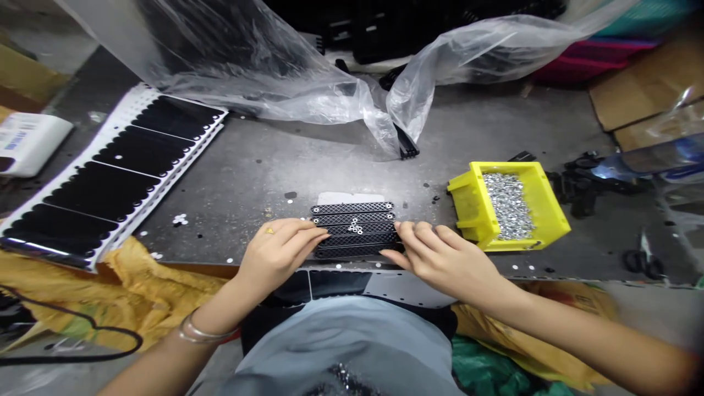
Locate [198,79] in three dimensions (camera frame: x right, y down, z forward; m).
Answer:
(-0.282, -0.301, 0.334)

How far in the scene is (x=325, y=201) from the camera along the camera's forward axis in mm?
313

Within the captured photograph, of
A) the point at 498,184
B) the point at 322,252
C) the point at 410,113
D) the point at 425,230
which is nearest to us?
the point at 425,230

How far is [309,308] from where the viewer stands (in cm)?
32.2

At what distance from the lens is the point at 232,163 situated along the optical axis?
324 mm

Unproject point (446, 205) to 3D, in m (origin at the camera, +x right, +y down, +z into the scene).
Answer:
(0.188, 0.016, 0.325)

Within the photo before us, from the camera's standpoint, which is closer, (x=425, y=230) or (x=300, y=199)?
(x=425, y=230)

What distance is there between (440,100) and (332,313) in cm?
63.1

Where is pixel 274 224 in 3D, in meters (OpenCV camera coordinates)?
(-0.087, 0.041, 0.214)

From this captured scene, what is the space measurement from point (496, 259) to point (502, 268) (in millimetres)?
20

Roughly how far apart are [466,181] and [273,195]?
1.088 ft

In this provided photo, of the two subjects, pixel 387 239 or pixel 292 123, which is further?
pixel 292 123

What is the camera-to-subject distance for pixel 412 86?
316 millimetres

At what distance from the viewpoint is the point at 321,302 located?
13.14 inches

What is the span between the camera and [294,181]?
0.323 metres

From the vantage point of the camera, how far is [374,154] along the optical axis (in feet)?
1.157

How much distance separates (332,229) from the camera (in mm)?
264

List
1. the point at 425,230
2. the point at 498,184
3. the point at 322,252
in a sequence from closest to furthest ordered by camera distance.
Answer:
the point at 425,230
the point at 322,252
the point at 498,184

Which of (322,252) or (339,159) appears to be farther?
(339,159)

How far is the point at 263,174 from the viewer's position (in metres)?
0.322

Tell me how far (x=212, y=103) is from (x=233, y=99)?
3.9cm

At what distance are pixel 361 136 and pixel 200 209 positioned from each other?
1.139 feet

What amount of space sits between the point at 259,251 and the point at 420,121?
1.384 feet
